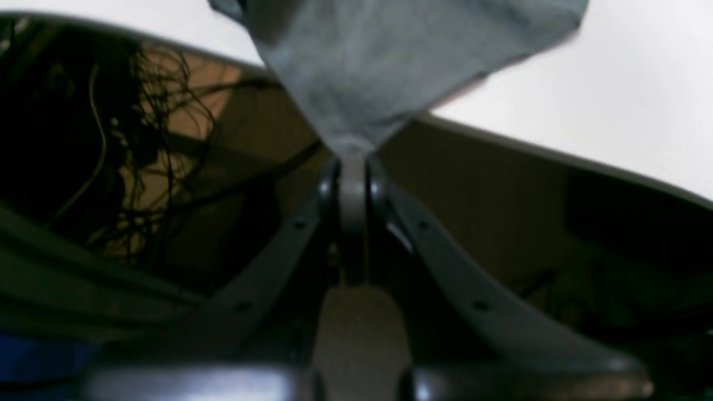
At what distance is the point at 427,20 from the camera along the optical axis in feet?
0.639

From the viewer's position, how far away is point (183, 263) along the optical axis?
0.729 m

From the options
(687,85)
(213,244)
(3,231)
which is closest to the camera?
(3,231)

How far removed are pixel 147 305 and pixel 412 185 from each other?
0.716 meters

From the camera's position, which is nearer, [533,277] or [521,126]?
[521,126]

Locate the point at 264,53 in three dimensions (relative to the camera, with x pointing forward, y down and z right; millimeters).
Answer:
(158, -76, -48)

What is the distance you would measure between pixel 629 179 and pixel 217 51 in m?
0.252

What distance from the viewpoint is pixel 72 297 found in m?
0.209

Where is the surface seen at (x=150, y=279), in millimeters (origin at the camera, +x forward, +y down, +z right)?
(312, 80, -213)

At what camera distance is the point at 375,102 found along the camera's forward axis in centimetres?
16.4

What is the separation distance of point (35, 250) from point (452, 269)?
23.4 centimetres

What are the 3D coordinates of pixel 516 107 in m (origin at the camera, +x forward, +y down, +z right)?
(0.182, -0.056, 0.095)

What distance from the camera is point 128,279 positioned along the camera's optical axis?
0.882ft

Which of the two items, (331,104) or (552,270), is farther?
(552,270)

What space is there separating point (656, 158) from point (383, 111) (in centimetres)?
17.9

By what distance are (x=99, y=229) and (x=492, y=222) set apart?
3.374 feet

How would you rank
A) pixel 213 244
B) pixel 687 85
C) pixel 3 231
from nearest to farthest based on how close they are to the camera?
pixel 3 231 → pixel 687 85 → pixel 213 244

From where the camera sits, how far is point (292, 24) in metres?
0.166

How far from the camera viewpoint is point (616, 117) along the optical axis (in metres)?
0.197

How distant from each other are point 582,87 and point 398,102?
5.26 inches

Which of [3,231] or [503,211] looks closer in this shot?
[3,231]

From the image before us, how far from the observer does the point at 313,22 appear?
0.565 feet

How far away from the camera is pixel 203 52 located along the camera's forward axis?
15.8 cm
